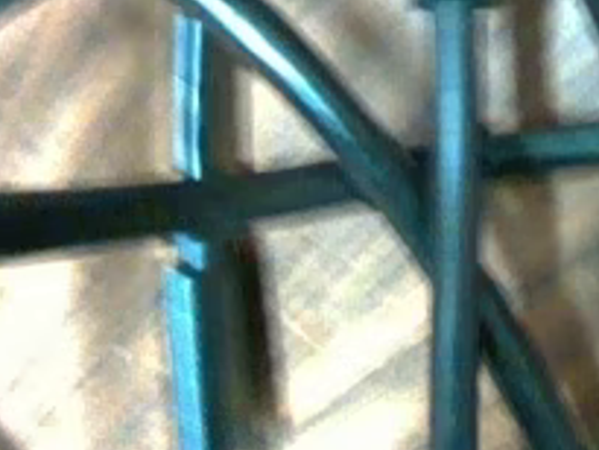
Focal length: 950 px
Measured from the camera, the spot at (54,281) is 127 mm away.
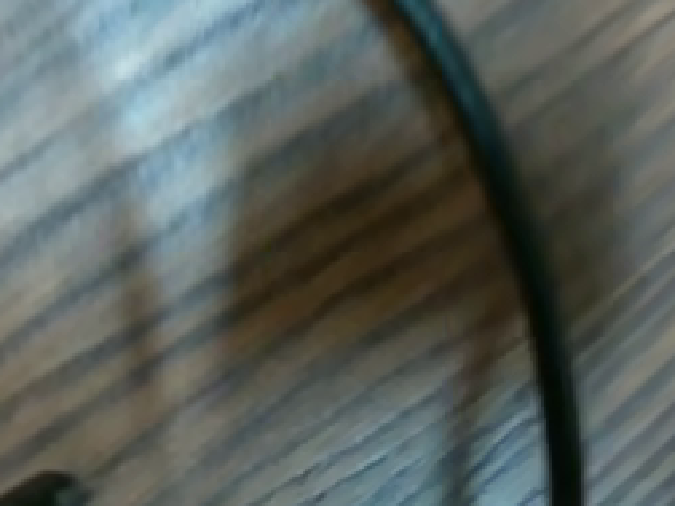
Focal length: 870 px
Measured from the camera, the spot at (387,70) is 116 mm away.
